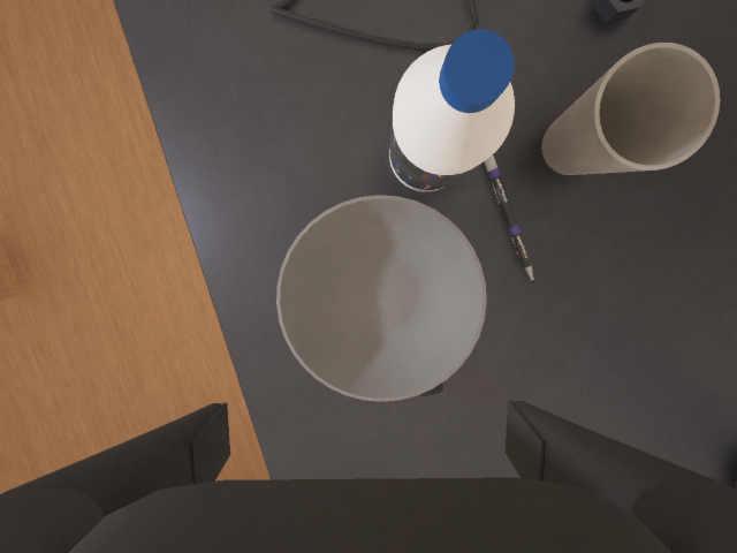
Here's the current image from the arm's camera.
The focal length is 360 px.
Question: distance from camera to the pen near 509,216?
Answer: 32.9 cm

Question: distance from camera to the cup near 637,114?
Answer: 28.0 cm

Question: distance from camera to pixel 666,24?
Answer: 31.1 cm

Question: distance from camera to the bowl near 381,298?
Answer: 34.9 cm

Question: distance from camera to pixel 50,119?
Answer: 126.4 cm

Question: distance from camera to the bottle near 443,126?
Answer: 18.5 cm

